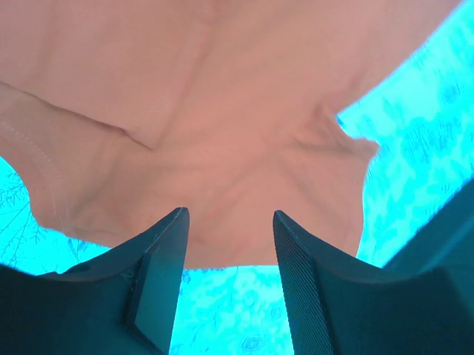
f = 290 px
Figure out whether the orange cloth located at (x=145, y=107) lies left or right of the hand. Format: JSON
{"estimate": "left"}
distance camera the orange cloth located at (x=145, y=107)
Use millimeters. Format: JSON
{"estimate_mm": 243}
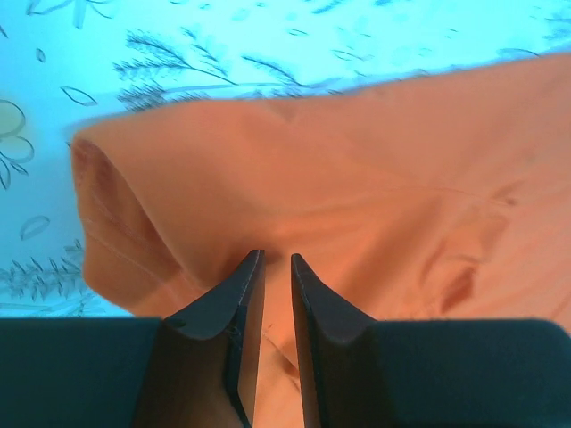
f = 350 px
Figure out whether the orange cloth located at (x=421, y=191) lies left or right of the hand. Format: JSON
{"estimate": "right"}
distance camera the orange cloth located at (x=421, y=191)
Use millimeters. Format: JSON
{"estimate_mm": 196}
